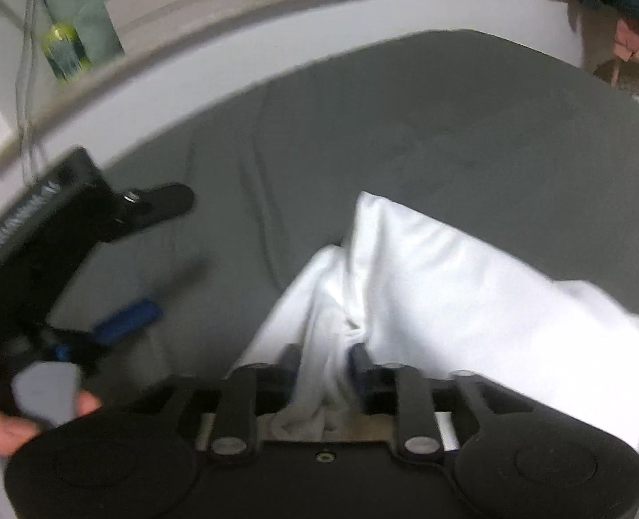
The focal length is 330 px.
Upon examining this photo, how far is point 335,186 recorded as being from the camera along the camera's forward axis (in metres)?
0.29

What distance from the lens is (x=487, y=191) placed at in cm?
25.3

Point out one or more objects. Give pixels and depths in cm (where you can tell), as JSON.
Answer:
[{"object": "green bottle", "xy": [63, 52]}, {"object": "white garment", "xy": [474, 304]}, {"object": "grey bed sheet", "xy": [408, 136], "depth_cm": 32.1}]

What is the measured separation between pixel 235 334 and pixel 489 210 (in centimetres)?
21.7

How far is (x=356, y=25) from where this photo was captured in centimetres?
52.2

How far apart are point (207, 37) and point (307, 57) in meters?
0.19

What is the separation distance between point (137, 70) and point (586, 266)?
60.4 centimetres

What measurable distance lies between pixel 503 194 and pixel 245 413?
0.27m

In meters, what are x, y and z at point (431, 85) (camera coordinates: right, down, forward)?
(0.155, -0.246, 0.396)

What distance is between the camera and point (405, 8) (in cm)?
53.7

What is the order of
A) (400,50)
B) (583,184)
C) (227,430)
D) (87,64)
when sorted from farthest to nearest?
(400,50)
(87,64)
(583,184)
(227,430)

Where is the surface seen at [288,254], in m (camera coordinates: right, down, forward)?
(-0.023, -0.004, 0.250)

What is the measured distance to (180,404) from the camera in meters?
0.07

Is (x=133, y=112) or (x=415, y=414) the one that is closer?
(x=415, y=414)

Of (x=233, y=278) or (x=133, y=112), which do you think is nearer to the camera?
(x=233, y=278)

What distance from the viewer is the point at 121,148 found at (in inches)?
18.01

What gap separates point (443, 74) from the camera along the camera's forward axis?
0.42 metres

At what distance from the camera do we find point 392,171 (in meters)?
0.29
